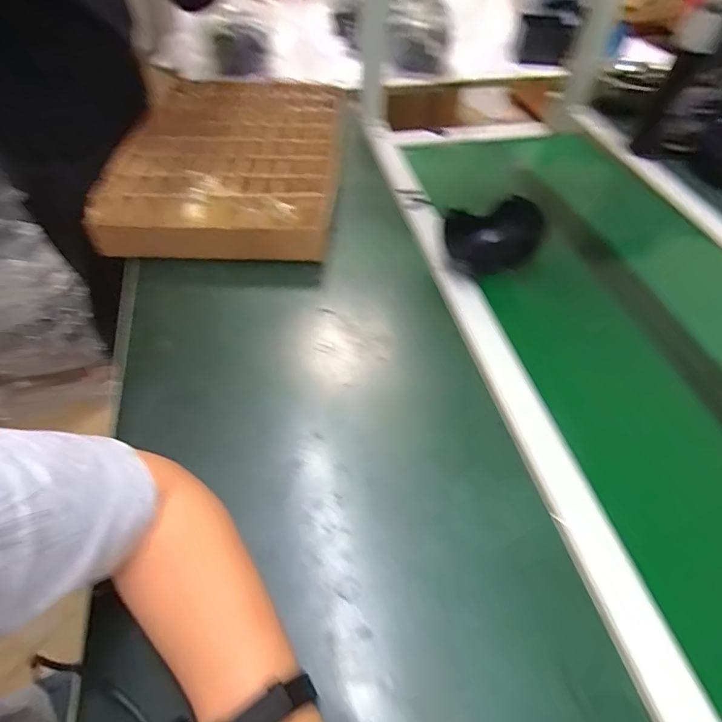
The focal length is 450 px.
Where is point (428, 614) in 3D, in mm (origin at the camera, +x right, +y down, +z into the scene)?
(54, 201, 360)

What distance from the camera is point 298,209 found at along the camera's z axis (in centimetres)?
59.3

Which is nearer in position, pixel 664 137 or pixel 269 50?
pixel 664 137

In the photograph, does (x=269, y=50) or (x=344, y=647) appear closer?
(x=344, y=647)

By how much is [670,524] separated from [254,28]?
45.63 inches

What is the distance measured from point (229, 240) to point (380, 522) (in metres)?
0.41

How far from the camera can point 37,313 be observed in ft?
3.91

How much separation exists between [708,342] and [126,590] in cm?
104.8

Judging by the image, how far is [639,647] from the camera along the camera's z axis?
0.34 metres

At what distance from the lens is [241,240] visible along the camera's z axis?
600mm

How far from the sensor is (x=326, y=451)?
17.62 inches

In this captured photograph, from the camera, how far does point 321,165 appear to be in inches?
27.05

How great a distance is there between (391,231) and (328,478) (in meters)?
0.42

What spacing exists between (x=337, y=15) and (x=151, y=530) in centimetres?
125.9

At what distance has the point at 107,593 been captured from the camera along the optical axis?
36.8cm

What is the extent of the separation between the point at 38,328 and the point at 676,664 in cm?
142.6

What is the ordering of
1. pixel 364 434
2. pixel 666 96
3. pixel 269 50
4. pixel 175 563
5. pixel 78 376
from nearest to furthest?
1. pixel 175 563
2. pixel 364 434
3. pixel 666 96
4. pixel 269 50
5. pixel 78 376

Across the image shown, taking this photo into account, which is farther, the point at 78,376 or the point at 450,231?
the point at 78,376

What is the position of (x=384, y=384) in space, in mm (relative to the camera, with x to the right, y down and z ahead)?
(26, 26, 499)

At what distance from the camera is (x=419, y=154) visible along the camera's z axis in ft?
2.98

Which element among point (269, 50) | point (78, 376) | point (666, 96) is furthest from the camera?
point (78, 376)

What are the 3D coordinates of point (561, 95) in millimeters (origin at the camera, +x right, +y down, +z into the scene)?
(435, -577, 986)

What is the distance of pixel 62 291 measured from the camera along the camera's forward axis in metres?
1.19
